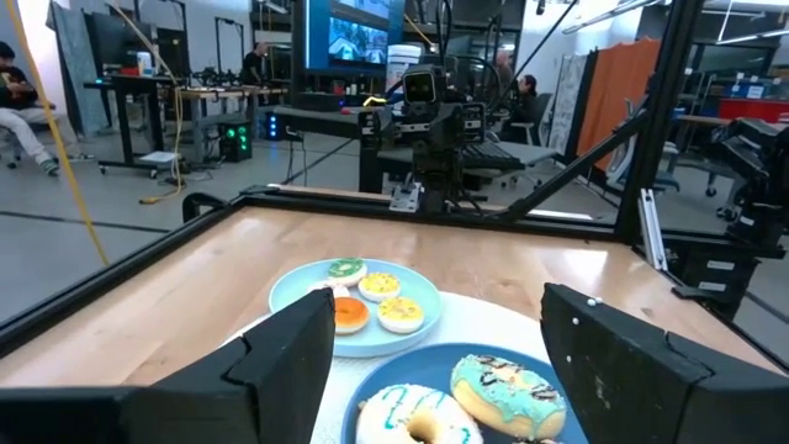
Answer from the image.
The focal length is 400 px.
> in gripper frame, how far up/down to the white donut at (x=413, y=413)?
down by 6.0 inches
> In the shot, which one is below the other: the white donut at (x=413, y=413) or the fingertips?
the white donut at (x=413, y=413)
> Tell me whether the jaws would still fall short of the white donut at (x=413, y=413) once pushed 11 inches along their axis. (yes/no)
no
